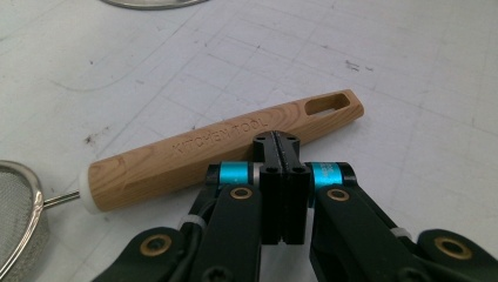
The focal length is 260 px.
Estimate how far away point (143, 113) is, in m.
0.134
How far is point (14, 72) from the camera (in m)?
0.154
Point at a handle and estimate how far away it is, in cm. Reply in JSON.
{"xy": [223, 149], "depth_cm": 9.7}
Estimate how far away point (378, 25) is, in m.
0.165
